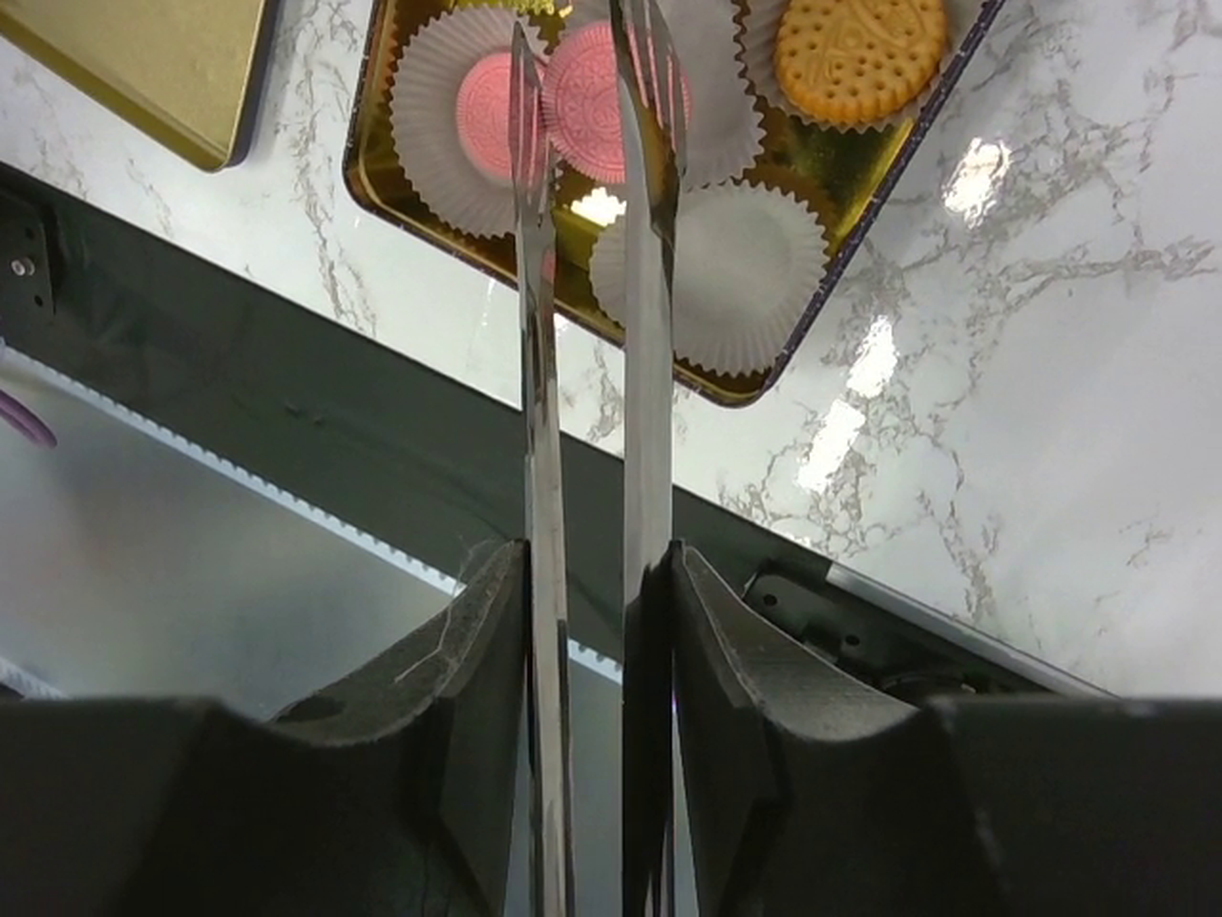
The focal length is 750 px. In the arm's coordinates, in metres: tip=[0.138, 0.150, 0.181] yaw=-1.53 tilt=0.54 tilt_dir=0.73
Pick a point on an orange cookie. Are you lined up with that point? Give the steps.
Orange cookie: pixel (854, 58)
Spot straight below the gripper: (738, 357)
Gap right in the picture: about 0.028 m
Gap up in the picture: about 0.094 m
Picture right, in the arm's axes = (cos(yaw), sin(yaw)) = (cos(-1.53), sin(-1.53)) = (0.041, -0.999)
Picture up, in the arm's axes = (-sin(yaw), cos(yaw)) = (0.999, 0.041)
Move = gap right * picture right + gap up * picture up = 0.028 * (0.041, -0.999) + 0.094 * (0.999, 0.041) = (0.095, -0.024) m
New position = tip + move = (0.138, 0.150) + (0.095, -0.024) = (0.233, 0.126) m
Distance to move = sqrt(0.095^2 + (-0.024)^2) = 0.098 m
Lined up (within 0.02 m)? 0.098 >= 0.02, so no
